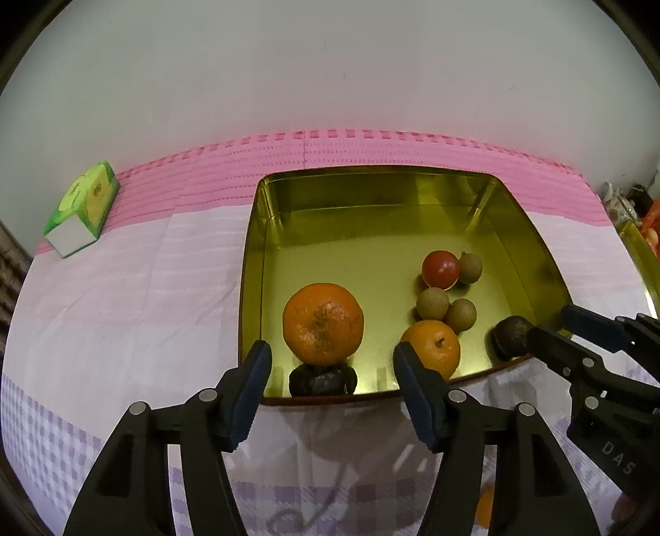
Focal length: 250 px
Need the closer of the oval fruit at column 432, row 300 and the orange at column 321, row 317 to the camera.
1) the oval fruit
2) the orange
2
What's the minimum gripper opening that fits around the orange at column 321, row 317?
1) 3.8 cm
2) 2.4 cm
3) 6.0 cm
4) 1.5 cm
1
